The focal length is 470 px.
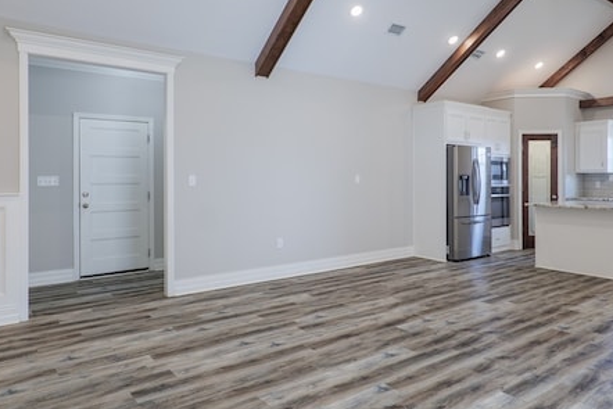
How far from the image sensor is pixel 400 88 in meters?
6.86

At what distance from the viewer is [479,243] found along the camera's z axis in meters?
6.85

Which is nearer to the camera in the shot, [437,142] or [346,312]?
[346,312]

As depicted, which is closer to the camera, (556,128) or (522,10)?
(522,10)

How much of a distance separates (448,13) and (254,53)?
8.38 feet

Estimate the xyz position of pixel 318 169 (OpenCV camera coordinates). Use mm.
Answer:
(166, -462, 6137)

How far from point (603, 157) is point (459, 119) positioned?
8.74ft

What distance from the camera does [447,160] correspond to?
6.57 m

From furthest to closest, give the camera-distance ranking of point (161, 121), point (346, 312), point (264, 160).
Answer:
point (161, 121) > point (264, 160) > point (346, 312)

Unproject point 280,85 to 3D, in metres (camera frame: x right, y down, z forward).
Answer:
(-0.31, -1.48, 5.78)

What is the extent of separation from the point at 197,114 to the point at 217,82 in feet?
1.44

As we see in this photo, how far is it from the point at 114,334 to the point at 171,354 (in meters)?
0.74

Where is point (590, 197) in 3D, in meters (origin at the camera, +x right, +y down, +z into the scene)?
(4.96, -0.11, 7.68)

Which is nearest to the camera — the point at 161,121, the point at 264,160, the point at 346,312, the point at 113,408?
the point at 113,408

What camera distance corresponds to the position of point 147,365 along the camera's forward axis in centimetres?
335

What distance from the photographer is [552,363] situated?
3020 mm

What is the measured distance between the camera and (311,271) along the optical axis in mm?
6121

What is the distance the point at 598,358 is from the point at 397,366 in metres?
1.40

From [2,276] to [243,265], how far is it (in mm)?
2255

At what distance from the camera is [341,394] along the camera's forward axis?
9.09 feet

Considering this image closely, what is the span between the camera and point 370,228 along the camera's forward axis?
6.70 m

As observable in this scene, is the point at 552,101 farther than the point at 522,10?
Yes

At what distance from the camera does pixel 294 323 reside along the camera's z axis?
4.10 metres
